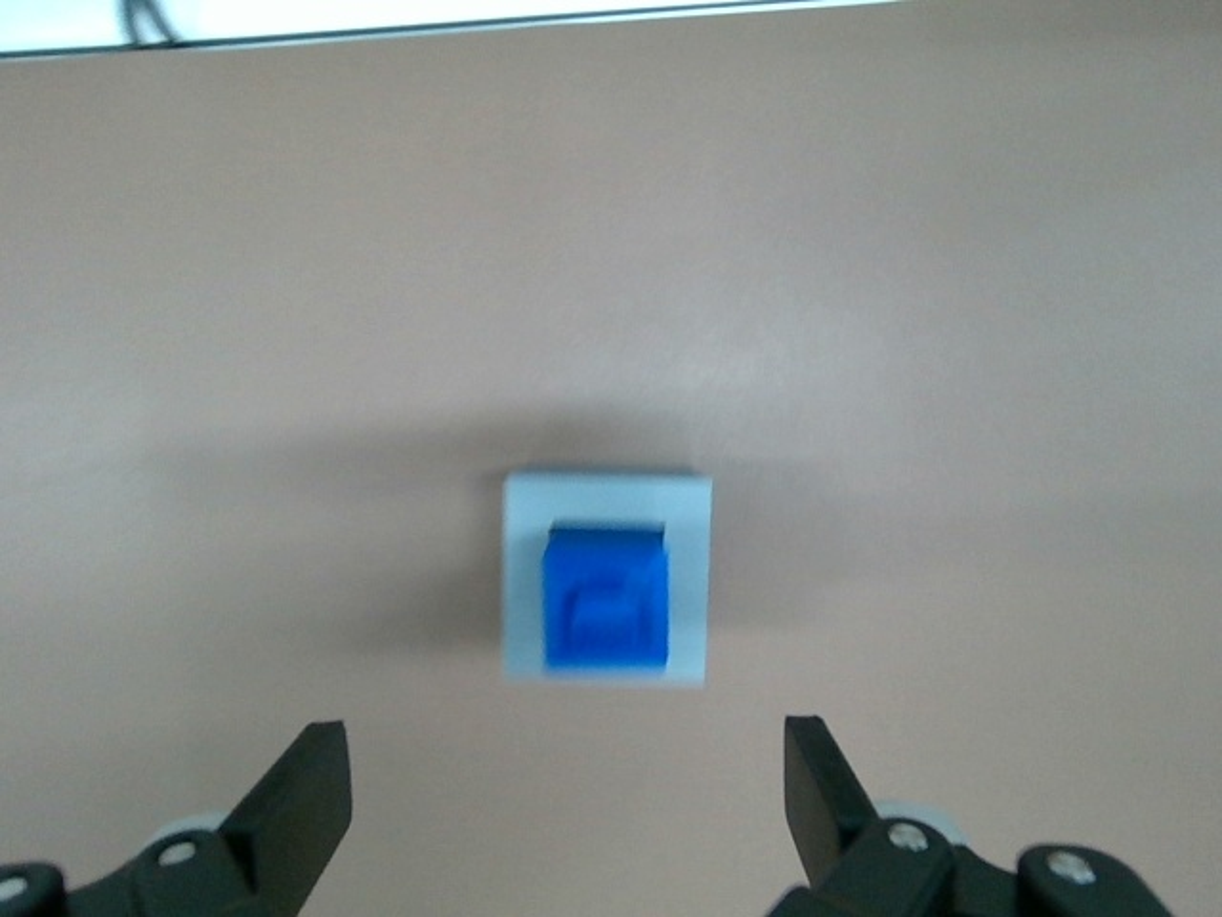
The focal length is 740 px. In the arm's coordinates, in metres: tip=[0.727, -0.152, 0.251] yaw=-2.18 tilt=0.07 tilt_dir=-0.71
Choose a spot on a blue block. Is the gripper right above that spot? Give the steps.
Blue block: at (604, 574)
Where the gripper would land: (595, 571)
Offset right in the image ≈ 0.003 m
Offset up in the image ≈ -0.001 m
Image right, in the arm's axes = (cos(yaw), sin(yaw)) = (cos(-2.18), sin(-2.18)) = (-0.572, -0.820)
Image up, in the arm's axes = (-sin(yaw), cos(yaw)) = (0.820, -0.572)
Move = offset right · image right + offset up · image up = 0.003 · (-0.572, -0.820) + (-0.001) · (0.820, -0.572) = (-0.003, -0.002) m
New position = tip + move = (0.727, -0.152) + (-0.003, -0.002) = (0.724, -0.154) m
Length of the move = √((-0.003)² + (-0.002)²) = 0.004 m
Lined up (within 0.02 m)? 0.004 < 0.02, so yes
